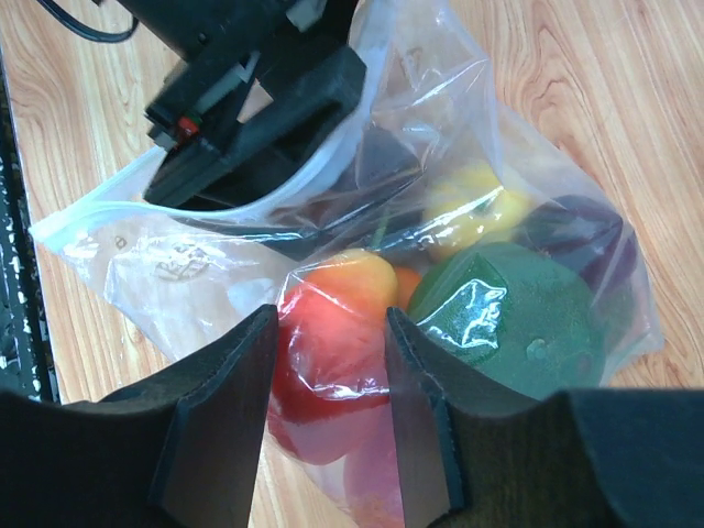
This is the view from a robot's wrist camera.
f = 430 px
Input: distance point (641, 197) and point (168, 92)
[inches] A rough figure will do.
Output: 11 in or so.
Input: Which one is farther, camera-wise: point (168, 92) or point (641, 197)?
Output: That's point (641, 197).
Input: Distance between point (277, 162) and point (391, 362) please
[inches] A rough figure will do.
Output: It comes to 3 in.
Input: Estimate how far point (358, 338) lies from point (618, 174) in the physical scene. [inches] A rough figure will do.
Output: Around 9 in, point to point.
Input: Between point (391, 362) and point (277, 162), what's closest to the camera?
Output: Point (391, 362) is nearer.
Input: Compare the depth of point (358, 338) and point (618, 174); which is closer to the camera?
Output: Point (358, 338), it seems.
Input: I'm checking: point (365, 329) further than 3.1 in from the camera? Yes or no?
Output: Yes
